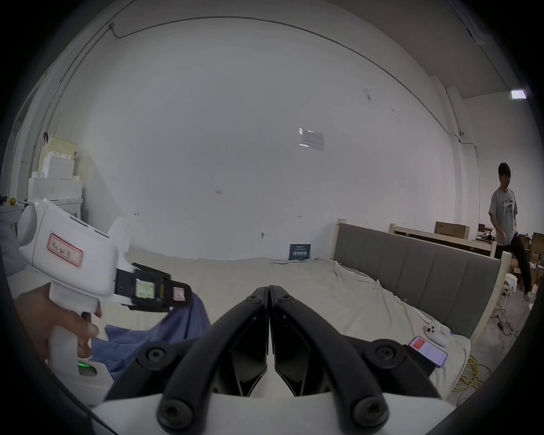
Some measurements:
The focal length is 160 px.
Input: Is the camera closer to the point at (156, 245) than to the point at (287, 324)? (yes/no)
Output: no
Input: What is the distance between the camera and the point at (176, 92)?
Output: approximately 90.5 centimeters
Input: Straight-line distance, the point at (176, 92) to the point at (287, 324)?
Output: approximately 156.9 centimeters
Input: Roughly how much farther back than the point at (170, 251) is the point at (328, 196)?
Output: approximately 25.3 centimeters
